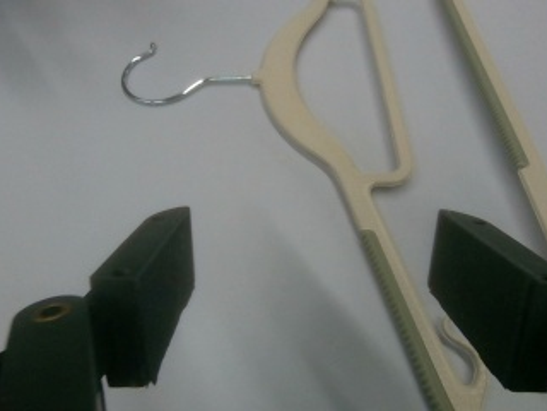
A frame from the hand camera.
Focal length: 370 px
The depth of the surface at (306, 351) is 0.139 m.
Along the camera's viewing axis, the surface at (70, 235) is 0.167 m out.
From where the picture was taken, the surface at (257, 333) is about 0.143 m away.
